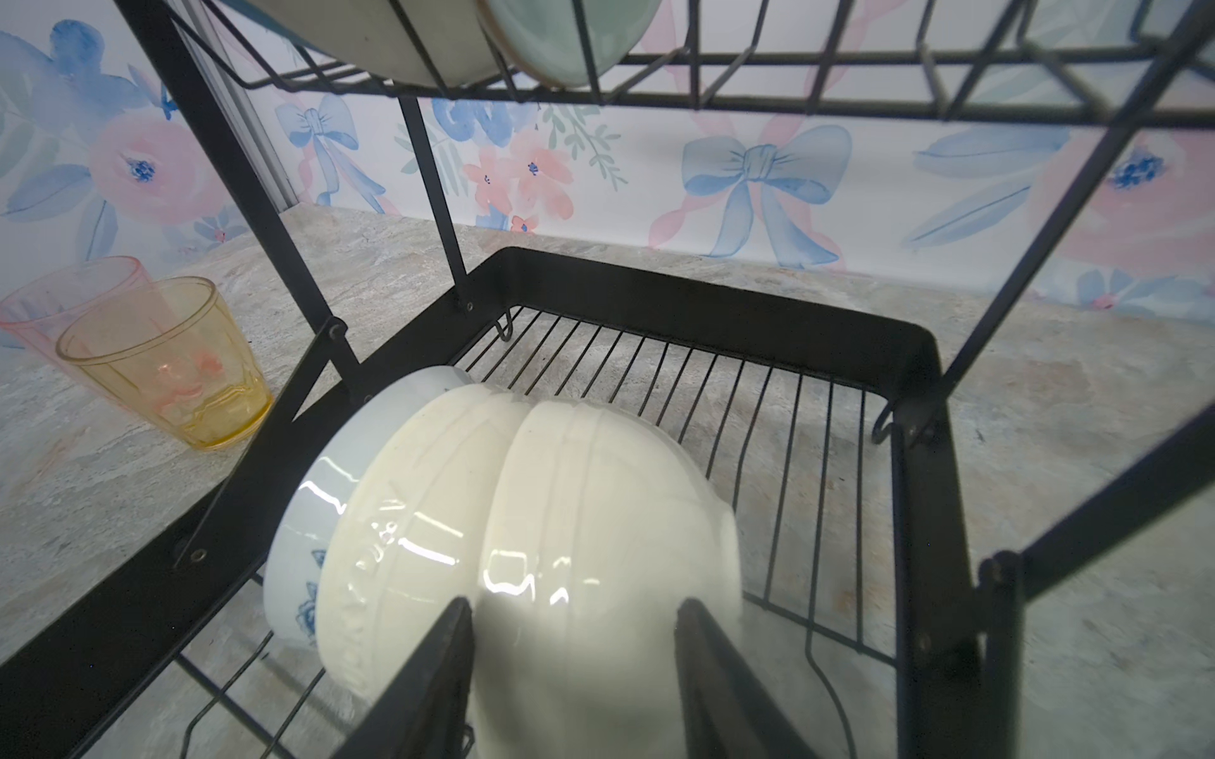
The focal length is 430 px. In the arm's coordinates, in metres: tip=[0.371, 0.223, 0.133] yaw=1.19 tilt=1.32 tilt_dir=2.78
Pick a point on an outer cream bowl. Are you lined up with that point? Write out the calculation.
Outer cream bowl: at (592, 499)
Spot straight below the gripper: (569, 623)
Offset right in the picture ~ 0.006 m
Offset up in the picture ~ 0.025 m
Picture right, in the arm's axes = (cos(yaw), sin(yaw)) = (cos(1.19), sin(1.19)) = (0.372, 0.928)
Picture up, in the arm's axes = (-sin(yaw), cos(yaw)) = (-0.928, 0.372)
Move = offset right * picture right + offset up * picture up = 0.006 * (0.372, 0.928) + 0.025 * (-0.928, 0.372) = (-0.021, 0.015) m
Goal = tip + move = (0.371, 0.223) + (-0.021, 0.015) = (0.350, 0.238) m
Distance to move = sqrt((-0.021)**2 + 0.015**2) = 0.026 m
Lined up (within 0.02 m)? 0.026 >= 0.02, so no
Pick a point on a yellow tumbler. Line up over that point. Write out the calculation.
Yellow tumbler: at (164, 361)
Spot straight below the gripper: (569, 623)
Offset right in the picture ~ -0.244 m
Offset up in the picture ~ 0.162 m
Picture right, in the arm's axes = (cos(yaw), sin(yaw)) = (cos(1.19), sin(1.19)) = (0.372, 0.928)
Picture up, in the arm's axes = (-sin(yaw), cos(yaw)) = (-0.928, 0.372)
Move = offset right * picture right + offset up * picture up = -0.244 * (0.372, 0.928) + 0.162 * (-0.928, 0.372) = (-0.241, -0.166) m
Goal = tip + move = (0.371, 0.223) + (-0.241, -0.166) = (0.130, 0.057) m
Distance to move = sqrt((-0.241)**2 + (-0.166)**2) = 0.293 m
Lined up already (within 0.02 m)? 0.293 >= 0.02, so no
